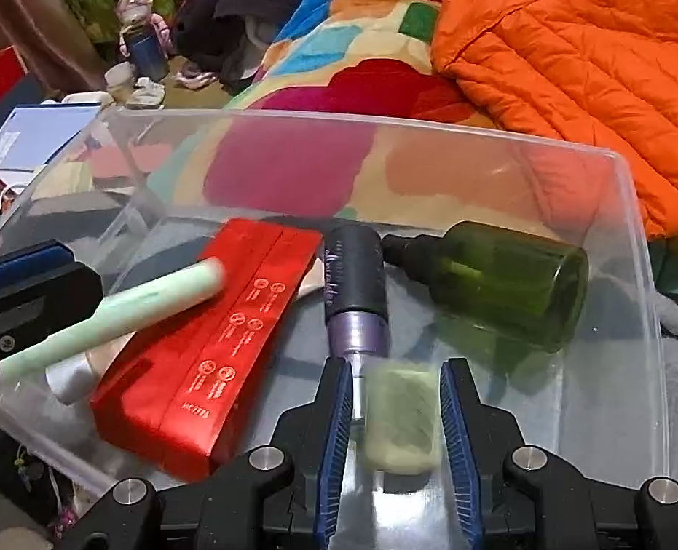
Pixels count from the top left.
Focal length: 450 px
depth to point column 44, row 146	27.3 inches
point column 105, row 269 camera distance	9.2 inches
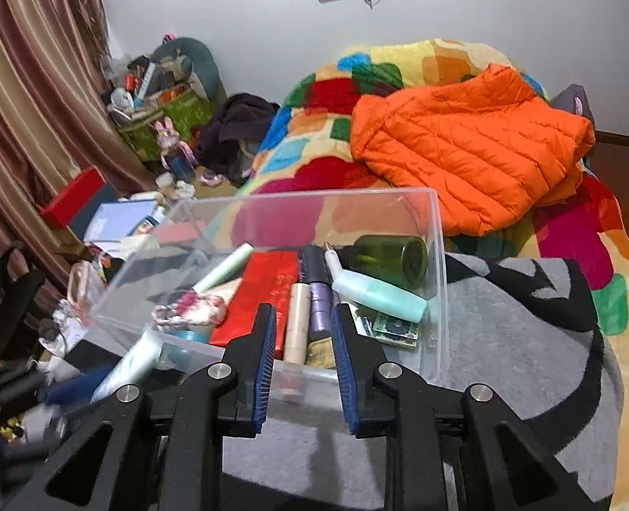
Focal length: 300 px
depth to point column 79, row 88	48.5 inches
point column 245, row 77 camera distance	63.0 inches
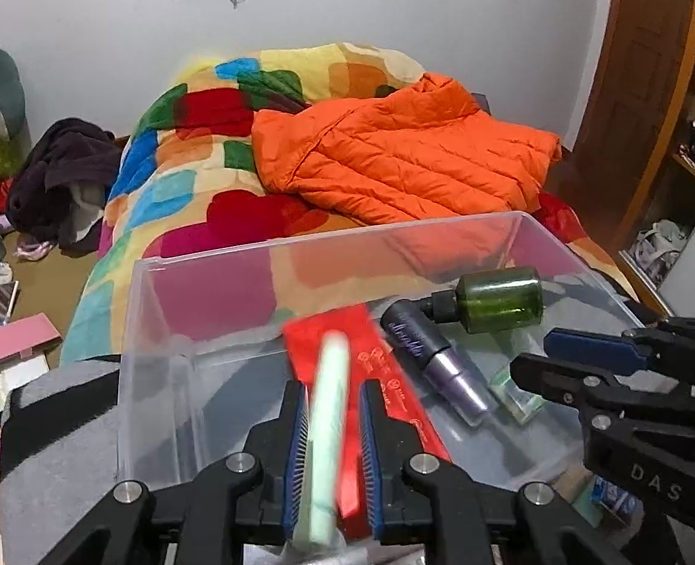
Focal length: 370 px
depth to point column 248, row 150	24.5 inches
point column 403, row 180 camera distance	19.4 inches
